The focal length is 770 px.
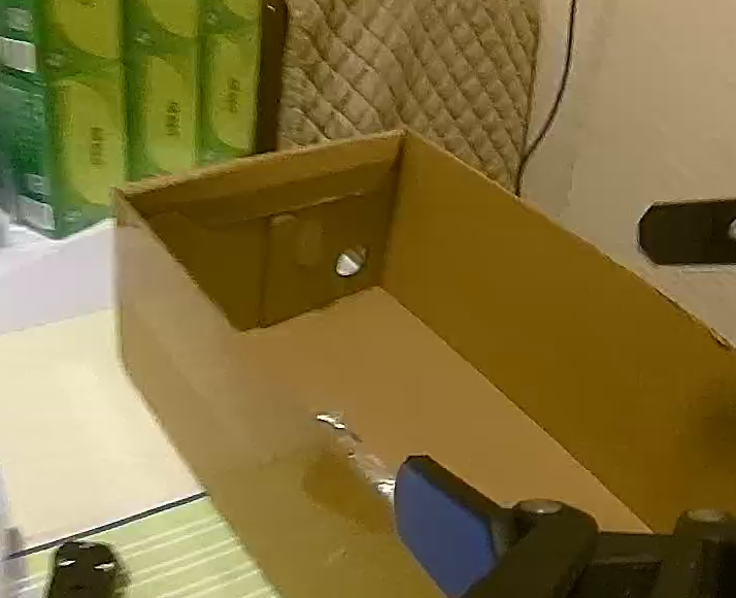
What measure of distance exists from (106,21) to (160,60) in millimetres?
69

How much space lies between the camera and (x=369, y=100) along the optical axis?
83.7 cm

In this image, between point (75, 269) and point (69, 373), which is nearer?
point (69, 373)

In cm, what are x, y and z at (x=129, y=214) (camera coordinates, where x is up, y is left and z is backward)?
(4.3, 12.2, -38.0)

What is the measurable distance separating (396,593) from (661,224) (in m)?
0.153

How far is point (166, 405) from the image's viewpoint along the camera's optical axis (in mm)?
417

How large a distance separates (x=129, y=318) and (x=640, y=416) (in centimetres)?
30.1

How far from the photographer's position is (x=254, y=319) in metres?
0.514

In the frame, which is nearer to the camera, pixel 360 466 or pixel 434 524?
pixel 434 524

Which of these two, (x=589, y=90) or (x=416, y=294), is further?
(x=589, y=90)

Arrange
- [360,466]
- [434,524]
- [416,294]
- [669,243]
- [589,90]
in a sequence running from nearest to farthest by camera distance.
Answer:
[434,524]
[669,243]
[360,466]
[416,294]
[589,90]

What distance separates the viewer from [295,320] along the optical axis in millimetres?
537

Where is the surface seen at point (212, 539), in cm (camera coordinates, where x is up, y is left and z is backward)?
(-12.6, 7.7, -38.1)

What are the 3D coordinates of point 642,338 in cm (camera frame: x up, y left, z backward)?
(-2.2, -15.3, -40.8)

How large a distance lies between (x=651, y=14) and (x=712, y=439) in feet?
2.061

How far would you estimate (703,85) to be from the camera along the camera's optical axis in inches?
31.91

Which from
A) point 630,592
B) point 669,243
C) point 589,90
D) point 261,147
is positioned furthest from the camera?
point 589,90

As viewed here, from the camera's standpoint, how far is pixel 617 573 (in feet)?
0.306

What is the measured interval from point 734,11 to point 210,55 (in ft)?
1.888

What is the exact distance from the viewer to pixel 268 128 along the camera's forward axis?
0.784 m

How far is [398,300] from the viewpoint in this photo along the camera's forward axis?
576 millimetres

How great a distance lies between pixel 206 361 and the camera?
1.142 ft

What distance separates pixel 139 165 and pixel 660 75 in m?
0.618
